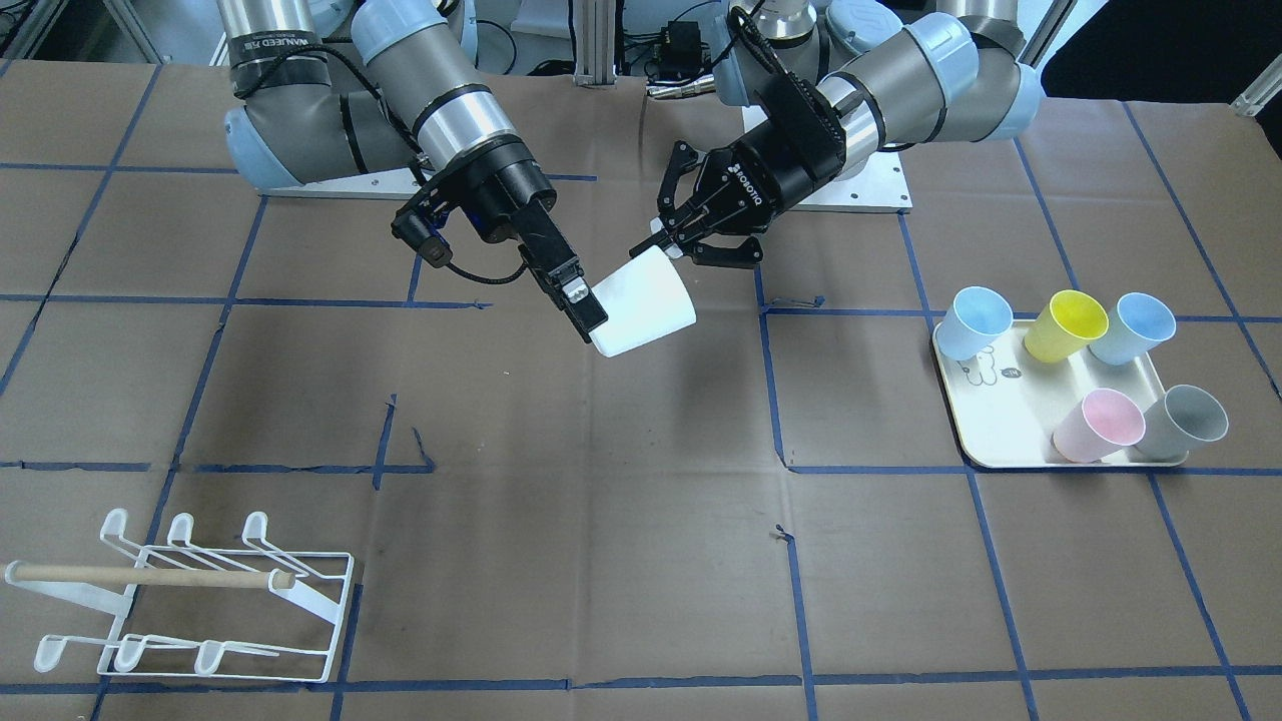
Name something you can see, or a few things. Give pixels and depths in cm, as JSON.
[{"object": "white wire cup rack", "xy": [295, 632], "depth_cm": 74.6}]
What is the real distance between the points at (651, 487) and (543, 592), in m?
0.175
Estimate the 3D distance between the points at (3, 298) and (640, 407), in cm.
86.9
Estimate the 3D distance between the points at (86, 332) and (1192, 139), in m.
1.745
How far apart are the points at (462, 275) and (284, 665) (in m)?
0.520
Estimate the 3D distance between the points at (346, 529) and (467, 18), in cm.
67.9
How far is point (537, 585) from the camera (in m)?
0.783
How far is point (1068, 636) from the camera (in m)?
0.785
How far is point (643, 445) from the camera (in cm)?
87.4
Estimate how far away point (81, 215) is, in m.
1.010
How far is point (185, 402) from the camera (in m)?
0.871
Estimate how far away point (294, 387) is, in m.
0.895
